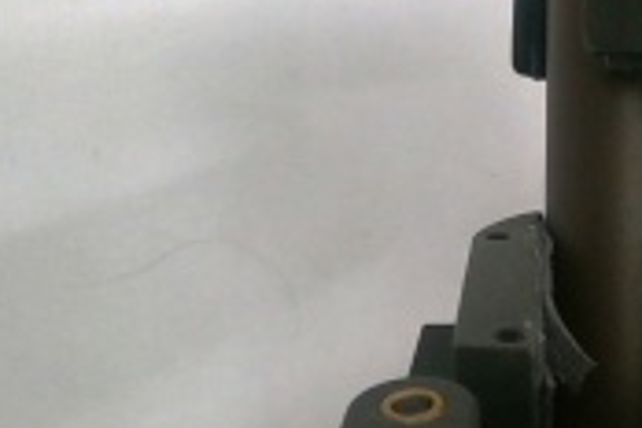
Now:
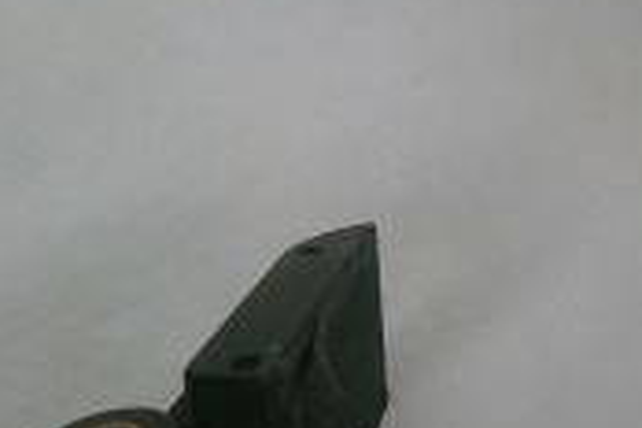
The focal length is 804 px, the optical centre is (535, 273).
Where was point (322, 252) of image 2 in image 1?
on the gripper
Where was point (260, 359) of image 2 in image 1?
on the gripper
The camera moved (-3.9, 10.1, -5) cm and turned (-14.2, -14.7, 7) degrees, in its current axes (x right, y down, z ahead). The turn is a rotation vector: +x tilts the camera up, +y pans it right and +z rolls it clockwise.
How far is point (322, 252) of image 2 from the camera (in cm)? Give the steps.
Match in image 1: it moves with the camera, so can't triangulate
Depth ≈ 9.6 cm
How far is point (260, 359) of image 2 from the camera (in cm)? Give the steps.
Match in image 1: it moves with the camera, so can't triangulate
Depth ≈ 7.1 cm
